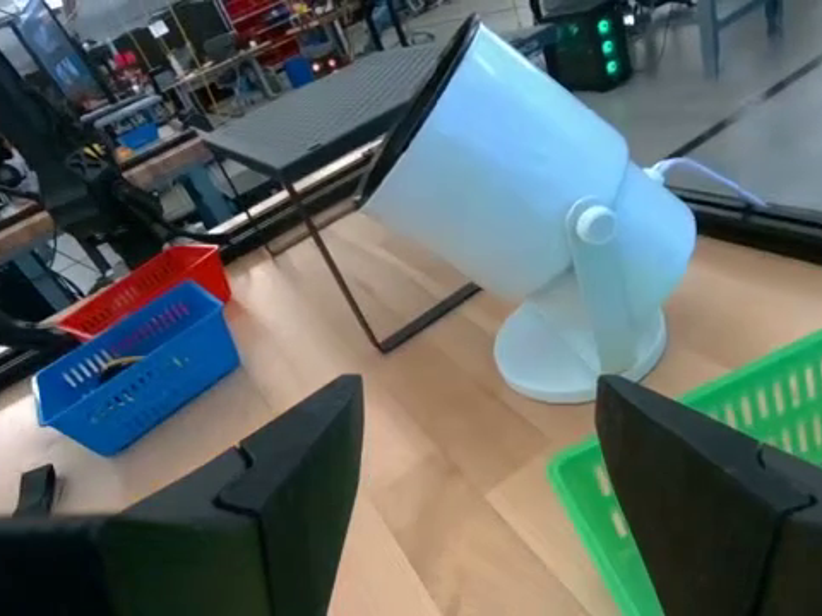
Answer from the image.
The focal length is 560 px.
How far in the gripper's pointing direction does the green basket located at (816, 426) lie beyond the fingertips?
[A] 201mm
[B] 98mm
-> B
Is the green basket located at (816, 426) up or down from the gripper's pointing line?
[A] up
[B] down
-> B
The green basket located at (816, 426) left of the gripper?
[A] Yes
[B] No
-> B
